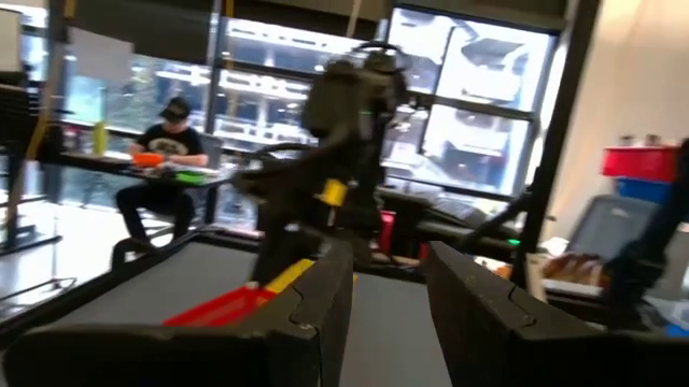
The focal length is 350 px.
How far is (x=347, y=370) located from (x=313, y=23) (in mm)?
2970

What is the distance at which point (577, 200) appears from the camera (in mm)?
2713

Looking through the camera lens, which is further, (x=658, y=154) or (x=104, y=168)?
(x=658, y=154)

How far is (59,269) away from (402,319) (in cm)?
244.6

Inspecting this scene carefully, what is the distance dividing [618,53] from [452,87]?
3.976 ft

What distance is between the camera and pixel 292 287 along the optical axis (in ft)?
0.235

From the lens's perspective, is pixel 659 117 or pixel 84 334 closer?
pixel 84 334

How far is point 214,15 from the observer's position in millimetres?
2794

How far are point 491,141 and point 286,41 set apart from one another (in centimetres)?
200.6

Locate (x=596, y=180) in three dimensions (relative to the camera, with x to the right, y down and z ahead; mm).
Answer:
(1940, -132, 2687)

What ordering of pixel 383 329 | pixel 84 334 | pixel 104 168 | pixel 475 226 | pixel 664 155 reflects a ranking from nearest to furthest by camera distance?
pixel 84 334 → pixel 383 329 → pixel 475 226 → pixel 104 168 → pixel 664 155

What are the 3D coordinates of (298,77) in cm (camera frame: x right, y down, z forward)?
(-41.3, -100.8, 294.5)

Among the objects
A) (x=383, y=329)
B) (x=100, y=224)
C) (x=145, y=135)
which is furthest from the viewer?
(x=100, y=224)

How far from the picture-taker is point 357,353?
0.465 metres

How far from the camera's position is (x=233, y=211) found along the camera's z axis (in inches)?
111.62

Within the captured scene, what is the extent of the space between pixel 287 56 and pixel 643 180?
2.725 metres

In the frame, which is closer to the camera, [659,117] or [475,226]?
[475,226]

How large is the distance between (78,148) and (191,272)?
202.8cm

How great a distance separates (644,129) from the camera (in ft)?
8.606

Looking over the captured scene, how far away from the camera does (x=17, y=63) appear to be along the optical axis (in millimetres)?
2095

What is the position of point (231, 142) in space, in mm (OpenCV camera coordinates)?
(-993, -469, 2991)

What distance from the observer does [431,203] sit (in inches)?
46.08

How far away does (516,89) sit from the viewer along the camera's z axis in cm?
310.7
